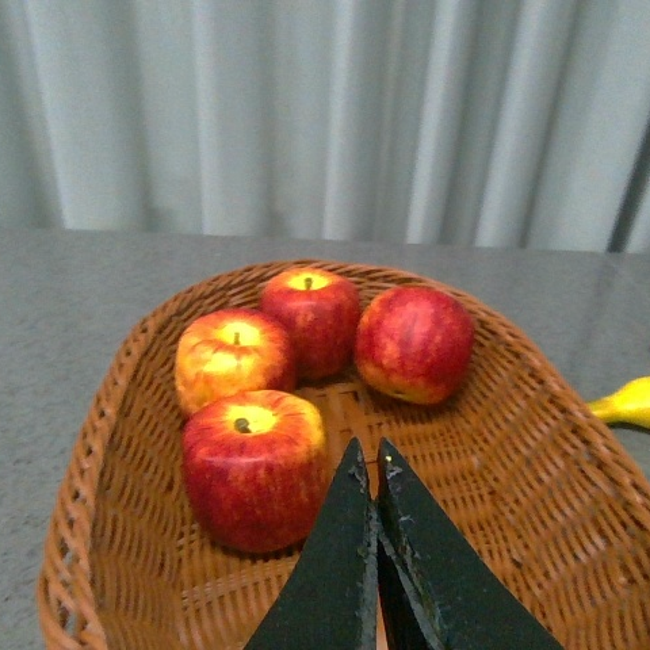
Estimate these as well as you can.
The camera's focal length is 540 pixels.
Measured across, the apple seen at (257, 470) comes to 6.3 cm.
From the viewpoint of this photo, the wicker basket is 27.6 cm away.
